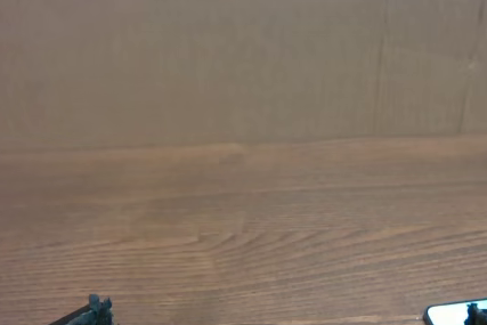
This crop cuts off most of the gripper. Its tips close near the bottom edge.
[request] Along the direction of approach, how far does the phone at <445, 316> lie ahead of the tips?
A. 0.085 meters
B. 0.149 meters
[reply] B.
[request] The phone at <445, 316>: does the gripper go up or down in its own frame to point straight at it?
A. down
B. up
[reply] A.
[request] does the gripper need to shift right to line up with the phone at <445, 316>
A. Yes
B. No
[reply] A.
